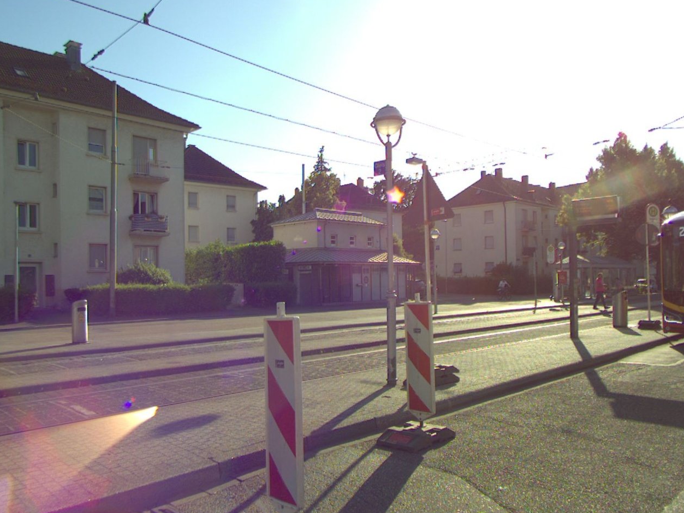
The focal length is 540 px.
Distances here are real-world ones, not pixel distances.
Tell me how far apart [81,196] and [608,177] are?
154ft

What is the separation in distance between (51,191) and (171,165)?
6910mm

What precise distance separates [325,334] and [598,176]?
4717 cm

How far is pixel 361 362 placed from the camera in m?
10.2

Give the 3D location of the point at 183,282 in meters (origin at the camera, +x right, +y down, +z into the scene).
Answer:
(-9.06, 1.46, 30.12)

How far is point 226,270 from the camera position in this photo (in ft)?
110

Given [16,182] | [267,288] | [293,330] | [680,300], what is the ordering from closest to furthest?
[680,300], [293,330], [16,182], [267,288]

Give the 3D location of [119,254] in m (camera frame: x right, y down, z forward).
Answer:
(-11.67, -0.15, 27.21)

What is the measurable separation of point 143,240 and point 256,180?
24.3 meters

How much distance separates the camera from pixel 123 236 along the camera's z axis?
2741cm

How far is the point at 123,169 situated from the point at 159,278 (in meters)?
6.45

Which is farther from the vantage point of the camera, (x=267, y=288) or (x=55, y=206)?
(x=267, y=288)

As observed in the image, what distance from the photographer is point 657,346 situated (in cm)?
1286

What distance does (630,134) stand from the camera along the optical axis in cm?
5603

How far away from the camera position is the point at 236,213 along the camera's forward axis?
5007 cm

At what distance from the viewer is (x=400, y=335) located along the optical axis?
14.1 metres

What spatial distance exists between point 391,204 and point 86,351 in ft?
26.4

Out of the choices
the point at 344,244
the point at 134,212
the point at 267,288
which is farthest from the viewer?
the point at 344,244

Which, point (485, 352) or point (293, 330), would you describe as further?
point (293, 330)

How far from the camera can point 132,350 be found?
1214 centimetres

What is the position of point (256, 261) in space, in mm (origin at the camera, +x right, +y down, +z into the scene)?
(-4959, 299, 31195)

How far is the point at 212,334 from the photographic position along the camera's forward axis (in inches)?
569

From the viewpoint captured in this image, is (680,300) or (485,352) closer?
(485,352)
